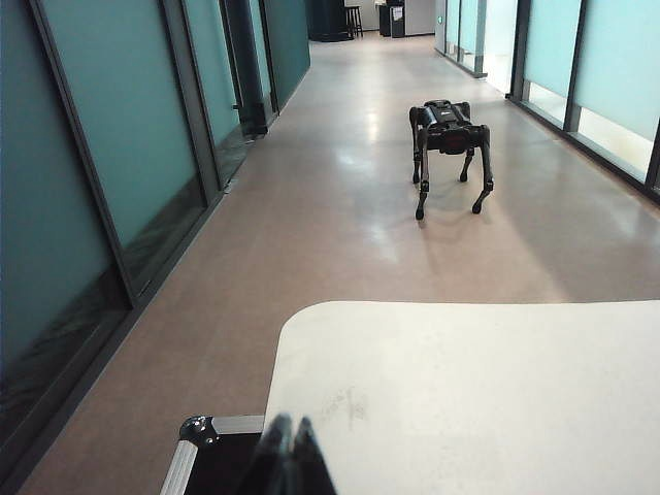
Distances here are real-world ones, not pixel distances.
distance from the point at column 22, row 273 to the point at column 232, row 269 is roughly 82 cm
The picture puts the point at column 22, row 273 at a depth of 112 cm.
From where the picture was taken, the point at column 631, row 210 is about 208 cm away.
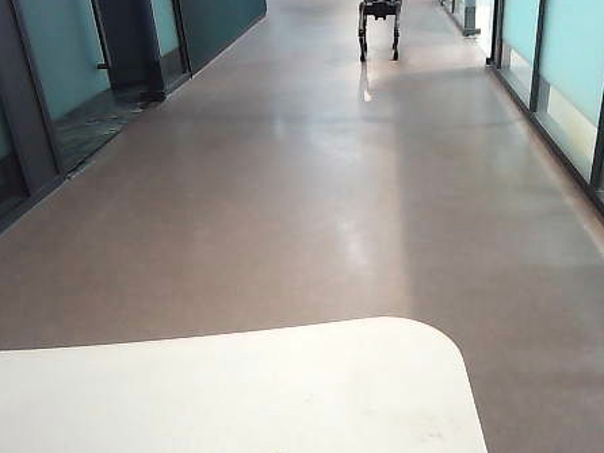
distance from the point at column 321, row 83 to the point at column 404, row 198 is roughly 179 cm
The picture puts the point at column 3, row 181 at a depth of 230 cm.
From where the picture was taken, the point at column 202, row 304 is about 172 cm away.
